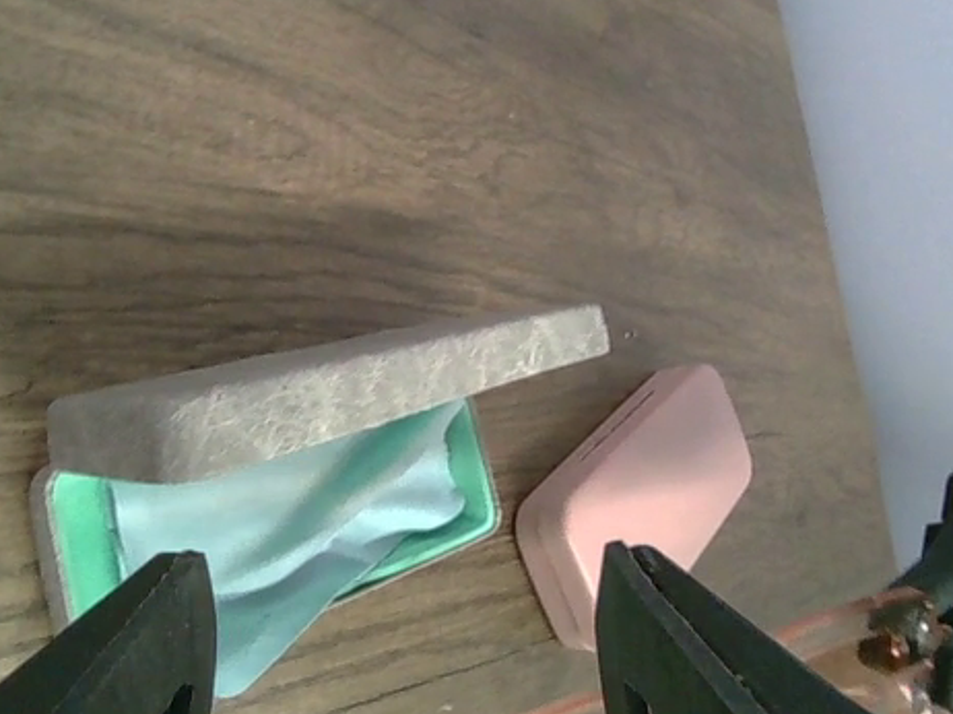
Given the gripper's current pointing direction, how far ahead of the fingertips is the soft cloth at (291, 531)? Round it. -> Around 13 cm forward.
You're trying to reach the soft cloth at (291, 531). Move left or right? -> Left.
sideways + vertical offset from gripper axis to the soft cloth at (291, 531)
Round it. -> Go 4 cm left and 10 cm down.
